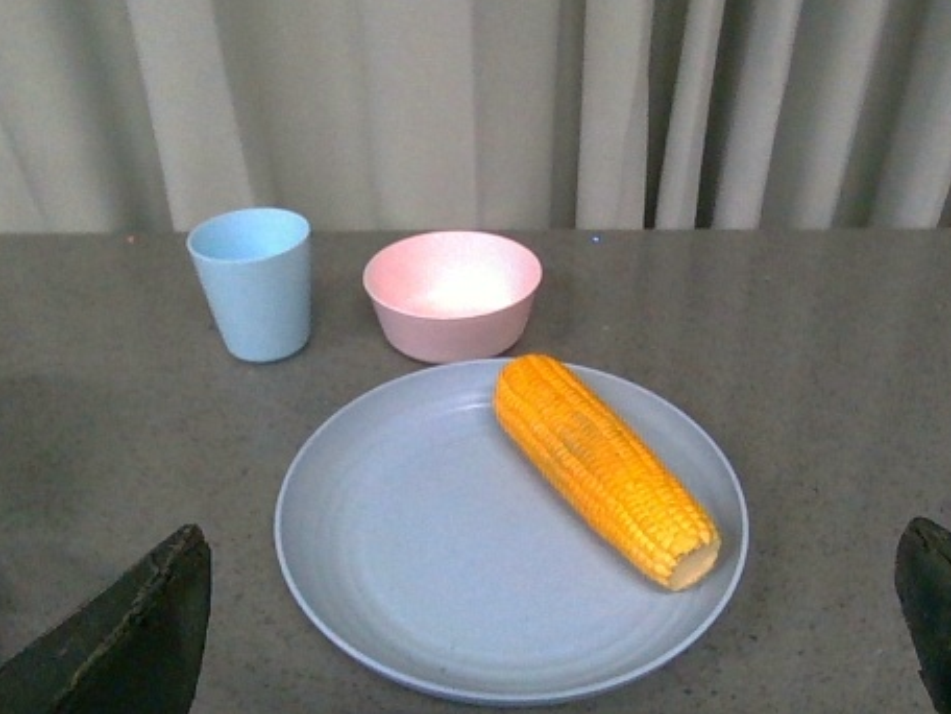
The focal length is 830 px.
Query: Is the corn at (587, 451) positioned less than 60 cm from the arm's fingertips? Return JSON.
Result: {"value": true}
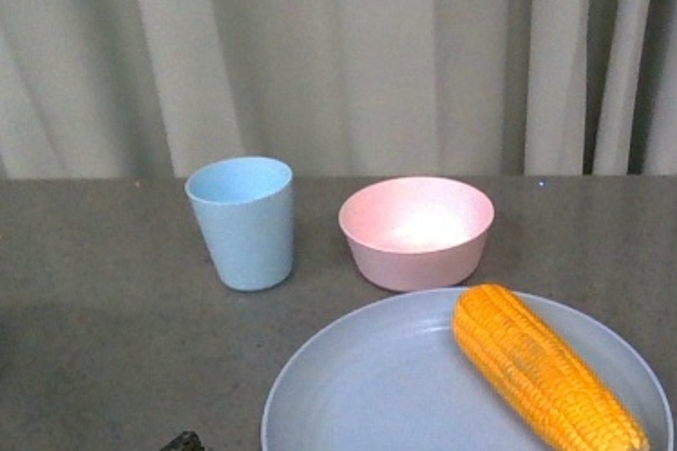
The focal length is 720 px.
Query: Is the corn at (524, 359) positioned less than 60 cm from the arm's fingertips? Return JSON.
Result: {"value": true}
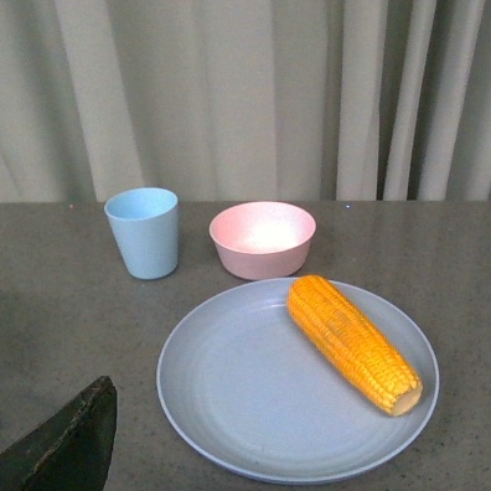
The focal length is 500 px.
Query: Is the plate at (248, 392) positioned less than 50 cm from the arm's fingertips? Return JSON.
Result: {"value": true}
